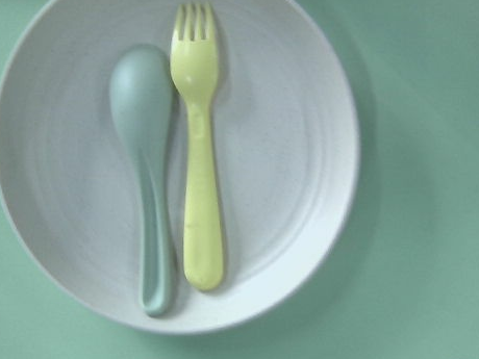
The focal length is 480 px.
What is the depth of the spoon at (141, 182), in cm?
26.4
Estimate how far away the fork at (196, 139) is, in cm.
26.2
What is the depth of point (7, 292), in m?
0.29
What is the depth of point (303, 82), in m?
0.26
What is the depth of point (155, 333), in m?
0.28
